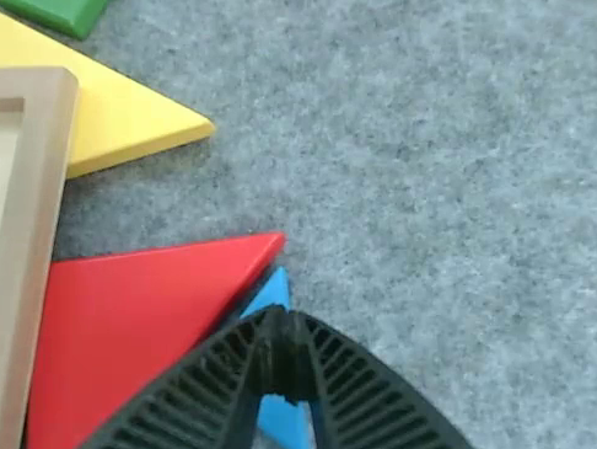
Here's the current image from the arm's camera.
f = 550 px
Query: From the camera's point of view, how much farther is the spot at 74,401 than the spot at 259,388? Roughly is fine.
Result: 1 in
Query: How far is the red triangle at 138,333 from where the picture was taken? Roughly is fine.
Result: 5 in
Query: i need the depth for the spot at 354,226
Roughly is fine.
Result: 6 in
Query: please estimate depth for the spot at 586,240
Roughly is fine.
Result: 6 in
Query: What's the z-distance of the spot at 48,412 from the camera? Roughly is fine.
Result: 5 in
